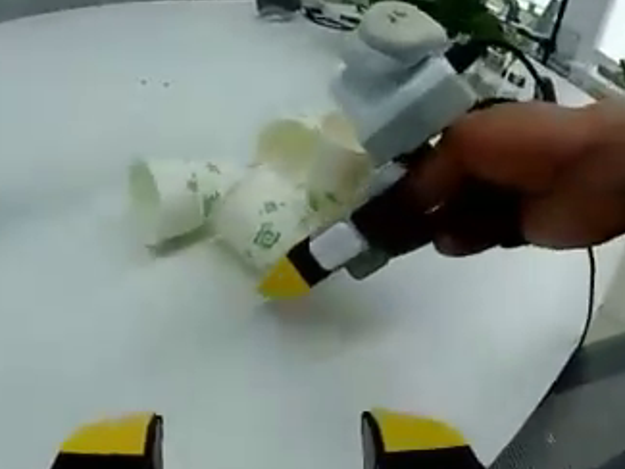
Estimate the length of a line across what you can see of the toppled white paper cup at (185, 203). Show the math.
True span ≈ 6.0 cm
Opposite edges: (185, 160), (185, 235)
Span in pixels = 235 - 160 = 75 px
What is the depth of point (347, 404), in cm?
25.7
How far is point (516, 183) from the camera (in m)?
0.159
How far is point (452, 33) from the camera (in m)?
0.724
